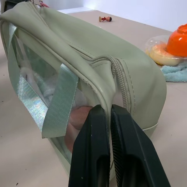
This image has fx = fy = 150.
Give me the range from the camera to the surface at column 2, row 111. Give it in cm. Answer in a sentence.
In camera coordinates, the surface at column 2, row 111 has a depth of 27.7 cm.
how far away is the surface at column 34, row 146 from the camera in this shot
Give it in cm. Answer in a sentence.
The surface at column 34, row 146 lies at roughly 22.7 cm from the camera.
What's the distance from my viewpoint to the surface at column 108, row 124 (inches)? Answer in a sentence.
Along the camera's viewing axis, the surface at column 108, row 124 is 3.5 in out.
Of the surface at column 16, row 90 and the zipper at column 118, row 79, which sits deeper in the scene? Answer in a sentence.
Between the surface at column 16, row 90 and the zipper at column 118, row 79, the more distant from the lens is the surface at column 16, row 90.
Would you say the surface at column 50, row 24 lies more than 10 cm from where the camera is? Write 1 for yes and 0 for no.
1
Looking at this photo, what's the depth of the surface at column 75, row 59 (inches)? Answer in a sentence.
The distance from the camera to the surface at column 75, row 59 is 4.3 in.
